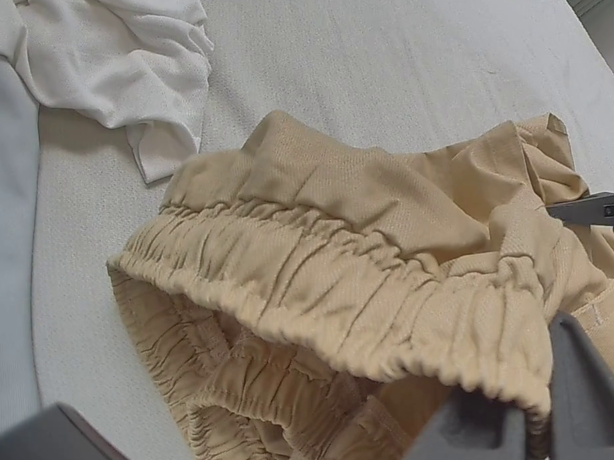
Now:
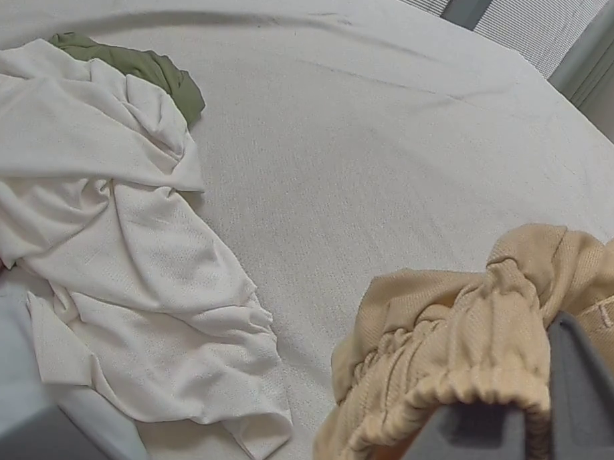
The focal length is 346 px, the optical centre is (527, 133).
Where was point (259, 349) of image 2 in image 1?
[189, 65]
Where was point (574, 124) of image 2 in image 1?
[568, 23]
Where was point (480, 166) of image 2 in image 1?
[464, 12]
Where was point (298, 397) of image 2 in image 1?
[214, 131]
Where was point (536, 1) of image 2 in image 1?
out of view
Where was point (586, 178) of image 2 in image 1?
[566, 67]
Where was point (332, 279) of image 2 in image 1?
[285, 42]
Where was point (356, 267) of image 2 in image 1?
[313, 40]
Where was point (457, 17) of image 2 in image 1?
out of view
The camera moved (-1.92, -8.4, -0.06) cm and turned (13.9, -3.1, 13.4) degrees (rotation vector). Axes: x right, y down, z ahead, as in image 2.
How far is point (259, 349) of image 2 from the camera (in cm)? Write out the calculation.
Match in image 1: (189, 65)
Lens distortion: too large to triangulate
Depth ≈ 14.7 cm
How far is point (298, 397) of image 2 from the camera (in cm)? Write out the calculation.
Match in image 1: (214, 131)
Lens distortion: too large to triangulate
Depth ≈ 15.1 cm
